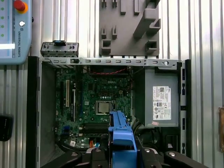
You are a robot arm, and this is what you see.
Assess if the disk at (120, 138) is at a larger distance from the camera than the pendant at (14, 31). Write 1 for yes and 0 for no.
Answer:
0
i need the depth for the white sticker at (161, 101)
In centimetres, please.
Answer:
31.8
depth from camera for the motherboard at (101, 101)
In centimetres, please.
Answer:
44.7
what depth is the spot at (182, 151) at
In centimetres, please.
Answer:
30.7
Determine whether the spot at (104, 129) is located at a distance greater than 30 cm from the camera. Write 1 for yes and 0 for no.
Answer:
1
